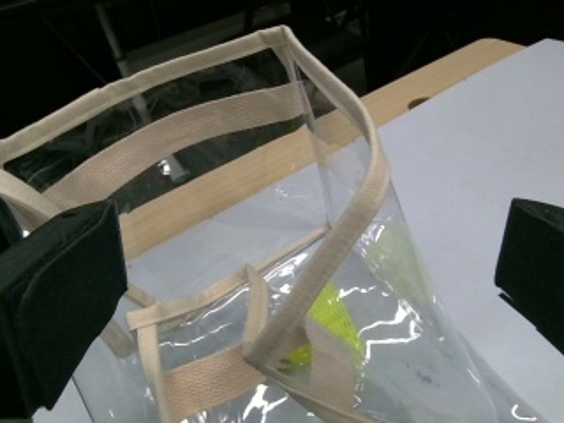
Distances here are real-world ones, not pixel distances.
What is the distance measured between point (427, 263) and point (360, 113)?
221mm

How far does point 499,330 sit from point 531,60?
45.4cm

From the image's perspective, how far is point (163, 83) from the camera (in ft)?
0.764

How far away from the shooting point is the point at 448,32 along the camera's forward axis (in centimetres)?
148.1

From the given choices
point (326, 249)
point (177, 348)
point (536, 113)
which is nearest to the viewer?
point (326, 249)

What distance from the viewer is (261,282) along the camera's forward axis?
22.0 cm

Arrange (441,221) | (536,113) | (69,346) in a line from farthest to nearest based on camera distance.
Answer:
(536,113) → (441,221) → (69,346)

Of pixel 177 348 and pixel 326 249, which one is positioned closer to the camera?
pixel 326 249

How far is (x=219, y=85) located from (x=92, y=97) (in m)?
0.075

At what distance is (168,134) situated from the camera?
262 millimetres

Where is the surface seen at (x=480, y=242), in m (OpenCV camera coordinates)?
(0.179, 0.028, 0.343)

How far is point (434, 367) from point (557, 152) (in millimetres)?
295

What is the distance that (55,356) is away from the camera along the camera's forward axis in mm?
65

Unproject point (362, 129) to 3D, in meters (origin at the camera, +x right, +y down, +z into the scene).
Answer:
(0.032, -0.033, 0.154)

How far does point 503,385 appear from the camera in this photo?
0.846 feet

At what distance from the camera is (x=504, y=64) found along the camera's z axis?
0.551m

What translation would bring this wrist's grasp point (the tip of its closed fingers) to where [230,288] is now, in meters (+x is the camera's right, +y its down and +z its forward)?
(-0.045, 0.049, 0.142)

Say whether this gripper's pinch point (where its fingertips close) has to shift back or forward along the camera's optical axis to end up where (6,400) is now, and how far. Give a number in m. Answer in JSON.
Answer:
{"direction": "back", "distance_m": 0.053}

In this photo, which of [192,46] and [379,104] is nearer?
[379,104]

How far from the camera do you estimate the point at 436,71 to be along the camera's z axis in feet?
2.001

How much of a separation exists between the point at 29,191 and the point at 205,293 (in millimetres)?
115

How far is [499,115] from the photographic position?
470 mm

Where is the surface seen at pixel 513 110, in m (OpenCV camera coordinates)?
(0.290, -0.127, 0.474)

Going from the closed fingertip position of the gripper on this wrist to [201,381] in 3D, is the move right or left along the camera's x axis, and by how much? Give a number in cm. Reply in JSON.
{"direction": "left", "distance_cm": 5.2}

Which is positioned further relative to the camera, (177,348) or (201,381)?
(177,348)

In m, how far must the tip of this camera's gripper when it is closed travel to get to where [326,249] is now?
0.036

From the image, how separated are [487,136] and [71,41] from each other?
5.249 feet
